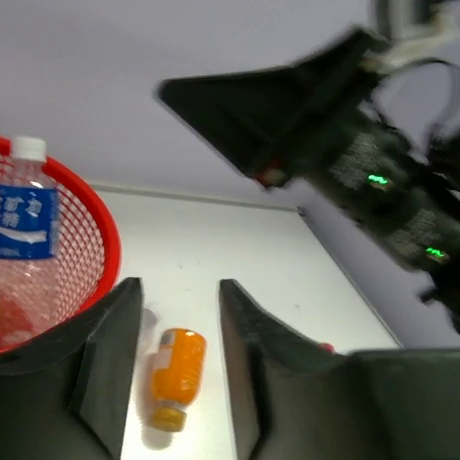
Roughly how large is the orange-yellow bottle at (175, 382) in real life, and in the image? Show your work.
Physical span ≈ 12.1 cm
Endpoints: (167, 431), (185, 329)
Span in the image = √((185 − 167)² + (431 − 329)²) = 104 px
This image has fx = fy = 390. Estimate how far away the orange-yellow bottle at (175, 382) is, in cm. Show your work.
Depth = focal length × physical span / span in the image = 390 × 12.1 / 104 = 45.4 cm
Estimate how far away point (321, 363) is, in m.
0.07
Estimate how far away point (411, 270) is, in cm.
24.7
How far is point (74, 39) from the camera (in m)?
0.57
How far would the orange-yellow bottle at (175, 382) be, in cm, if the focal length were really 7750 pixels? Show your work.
Depth = focal length × physical span / span in the image = 7750 × 12.1 / 104 = 901.7 cm
